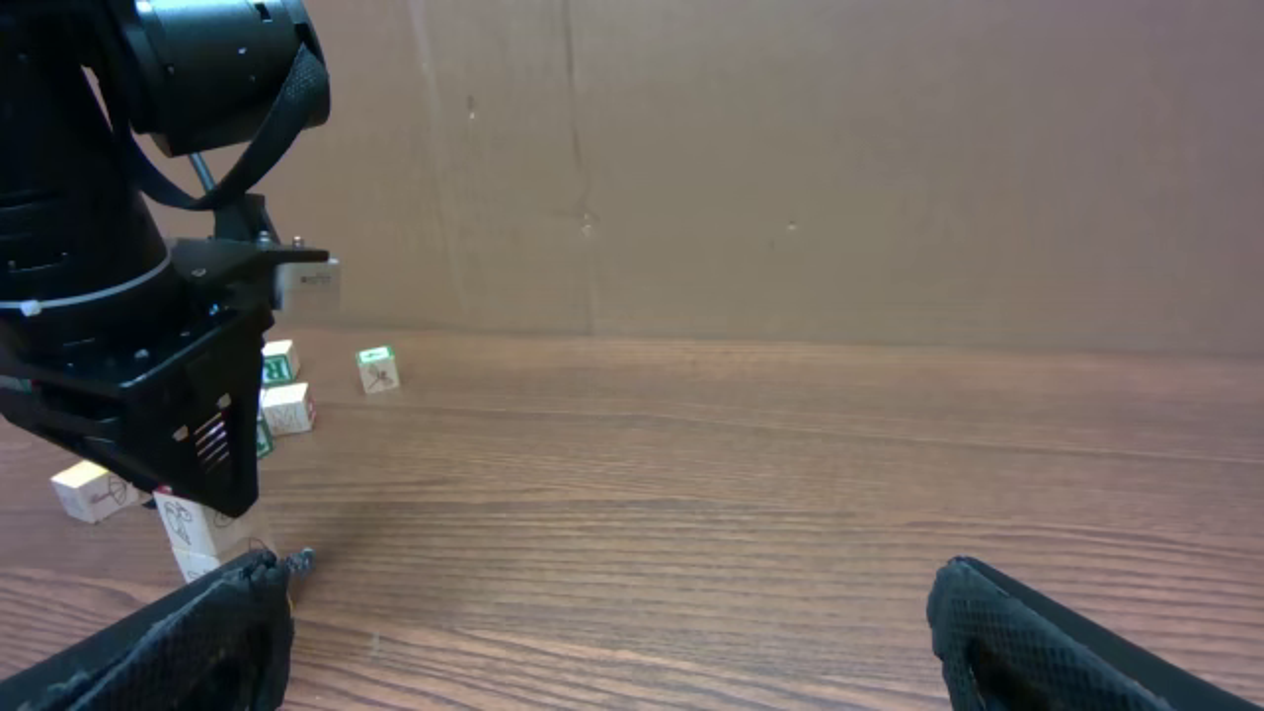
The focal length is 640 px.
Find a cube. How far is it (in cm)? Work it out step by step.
Pixel: (287, 401)
Opposite edges: (284, 385), (292, 434)
Size in pixels = sqrt((292 - 284)**2 + (434 - 385)**2) = 50 px
Actual size ~ 4.0 cm
Depth = focal length * actual size / size in pixels = 640 * 4.0 / 50 = 51.2 cm
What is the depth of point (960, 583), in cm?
8.9
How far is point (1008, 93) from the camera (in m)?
0.502
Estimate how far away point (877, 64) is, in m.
0.513
